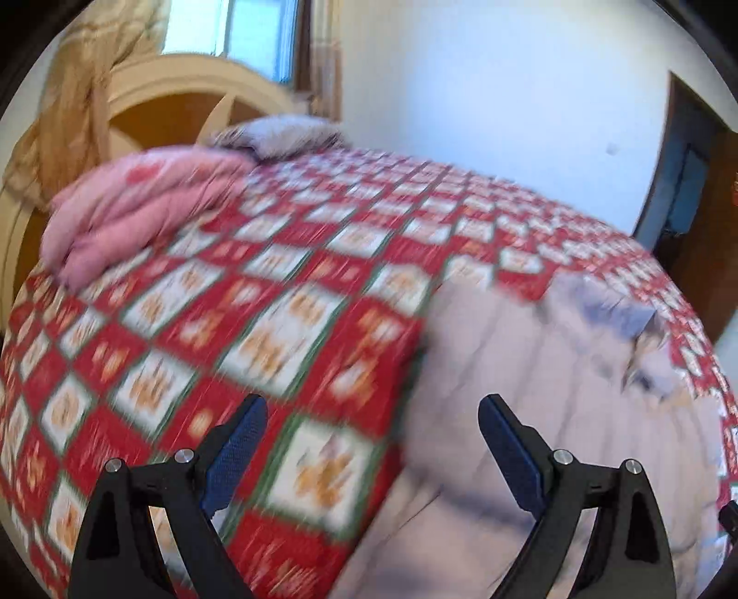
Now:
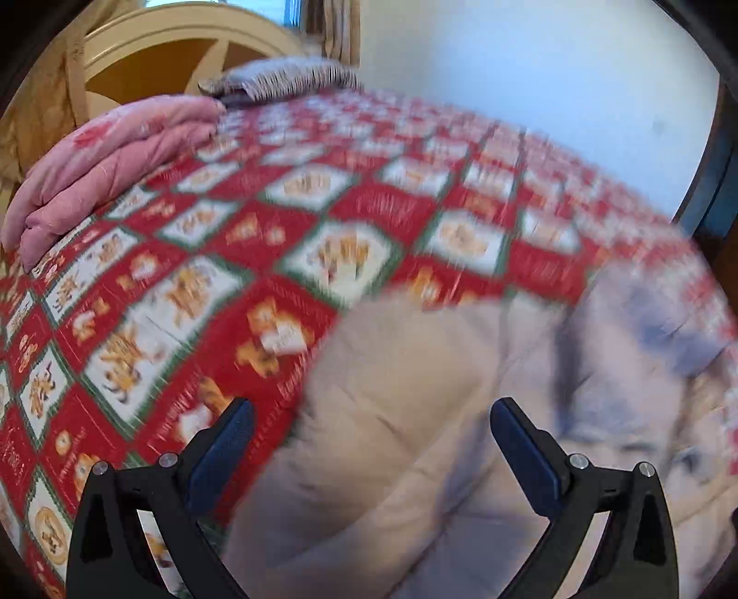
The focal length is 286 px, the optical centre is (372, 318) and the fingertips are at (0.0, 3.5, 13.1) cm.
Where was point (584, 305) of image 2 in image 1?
[544, 299]
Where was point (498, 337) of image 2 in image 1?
[485, 326]
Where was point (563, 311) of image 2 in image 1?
[533, 306]
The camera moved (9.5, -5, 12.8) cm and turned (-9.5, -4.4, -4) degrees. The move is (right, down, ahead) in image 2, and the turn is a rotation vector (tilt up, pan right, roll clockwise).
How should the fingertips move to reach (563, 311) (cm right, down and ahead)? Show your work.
In image 1: (533, 306)
Lens distortion: large, but it has little effect on this depth
With the camera's turn undone = (533, 306) rotated by (9.5, 4.4, 4) degrees = (569, 269)
Disparity in y = 269 - 311 = -42 px
Pixels from centre = 269 - 318 = -49 px
Depth = (focal length * move down - pixels from centre * move ahead) / disparity = (286 * (-5) - (-49) * 12.8) / (-42) = (-1430 - (-627.2)) / (-42) = -802.8 / (-42) = 19.1 cm
Right of the camera: about 15.4 cm
Down from the camera: about -0.5 cm
From the fingertips = (right, down, depth) - fingertips = (15.4, -0.5, 19.1) - (0.0, 3.5, 13.1) = (15.4, -4.0, 6.0) cm
Is that point where the fingertips would close? no
